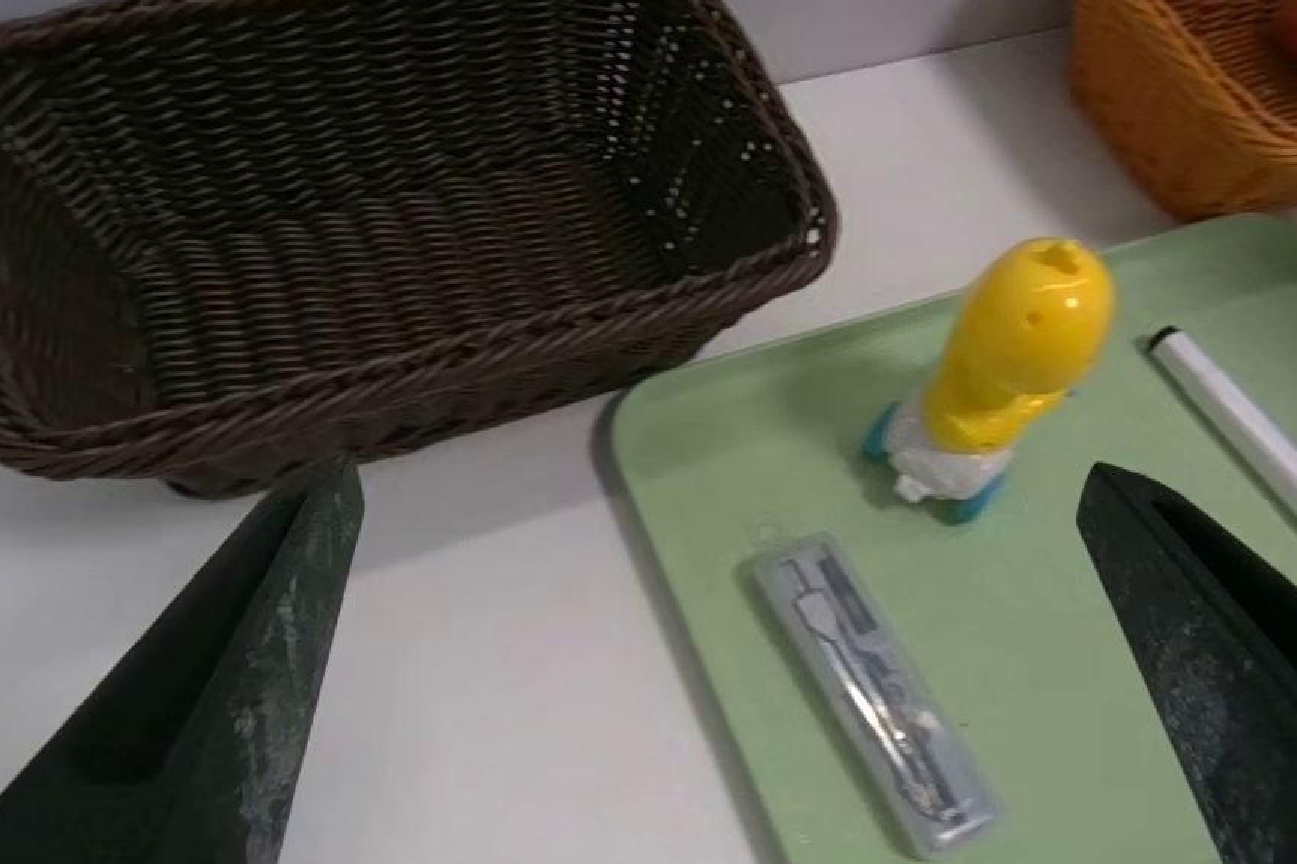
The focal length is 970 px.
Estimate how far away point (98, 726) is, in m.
0.077
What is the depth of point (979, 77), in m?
0.546
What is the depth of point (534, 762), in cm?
35.3
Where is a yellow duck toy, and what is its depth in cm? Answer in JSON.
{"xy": [1027, 337], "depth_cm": 32.5}
